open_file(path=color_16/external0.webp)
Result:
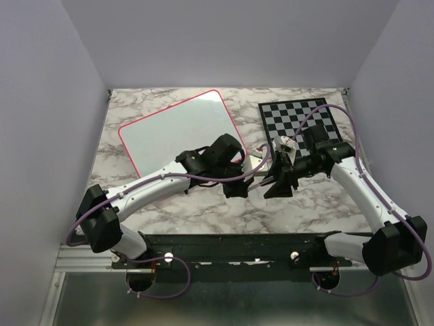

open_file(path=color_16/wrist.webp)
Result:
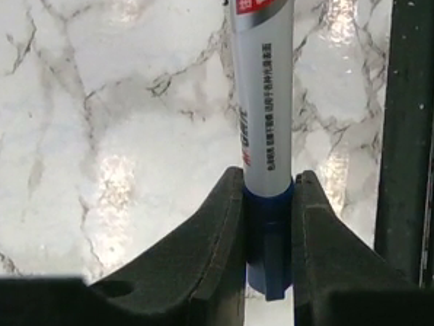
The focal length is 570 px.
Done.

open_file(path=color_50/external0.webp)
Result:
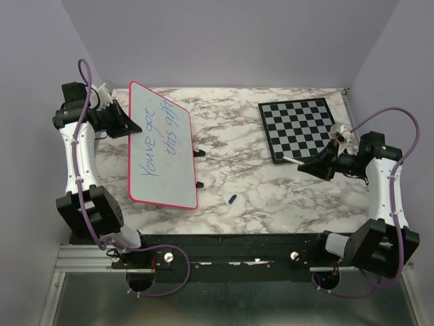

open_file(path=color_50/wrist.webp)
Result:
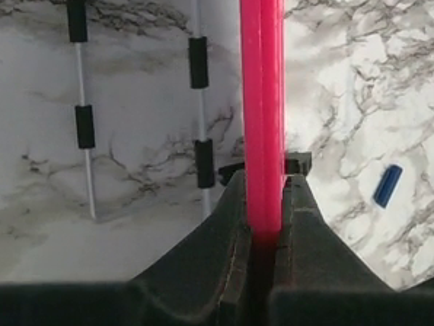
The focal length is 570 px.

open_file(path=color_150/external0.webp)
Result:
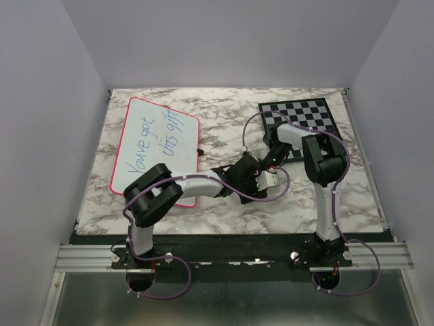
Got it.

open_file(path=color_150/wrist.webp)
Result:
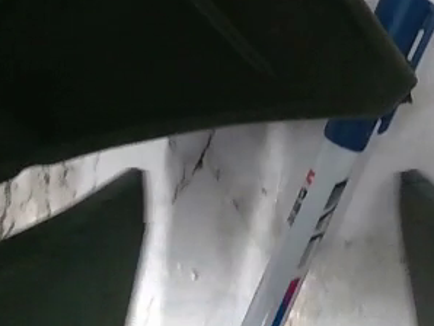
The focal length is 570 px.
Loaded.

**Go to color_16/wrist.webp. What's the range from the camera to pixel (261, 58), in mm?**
around 91 mm

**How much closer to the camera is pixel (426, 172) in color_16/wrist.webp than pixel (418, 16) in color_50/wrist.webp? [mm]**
191 mm

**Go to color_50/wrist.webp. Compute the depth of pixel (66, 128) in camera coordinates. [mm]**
around 371 mm

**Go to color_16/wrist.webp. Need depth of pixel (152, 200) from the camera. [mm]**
around 310 mm

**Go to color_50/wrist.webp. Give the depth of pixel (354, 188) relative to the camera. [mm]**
around 519 mm

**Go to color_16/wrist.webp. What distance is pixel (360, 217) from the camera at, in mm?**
around 315 mm

